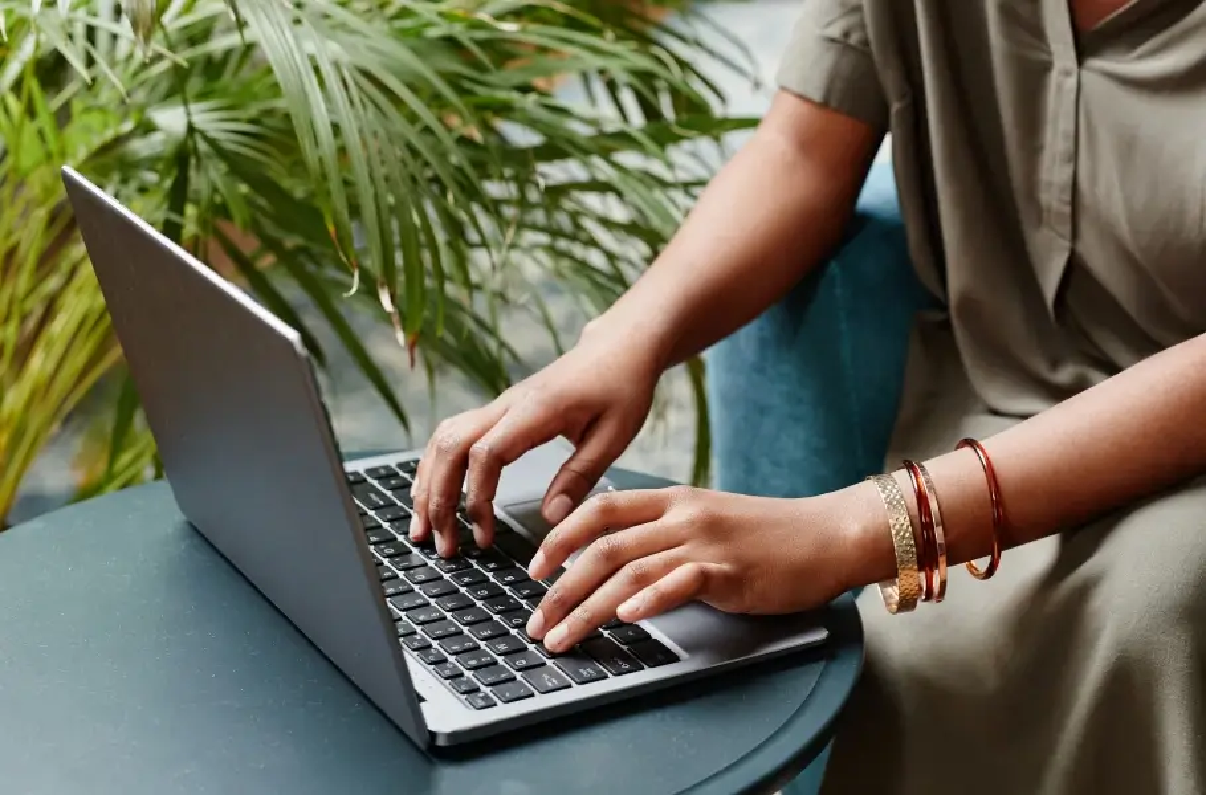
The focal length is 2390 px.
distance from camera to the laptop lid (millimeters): 1079
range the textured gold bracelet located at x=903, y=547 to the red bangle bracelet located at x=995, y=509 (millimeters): 58
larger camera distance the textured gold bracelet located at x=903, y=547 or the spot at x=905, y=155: spot at x=905, y=155
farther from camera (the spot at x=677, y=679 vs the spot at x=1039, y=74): spot at x=1039, y=74
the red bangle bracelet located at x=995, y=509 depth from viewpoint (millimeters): 1191
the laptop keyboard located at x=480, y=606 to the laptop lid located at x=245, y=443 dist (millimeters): 145
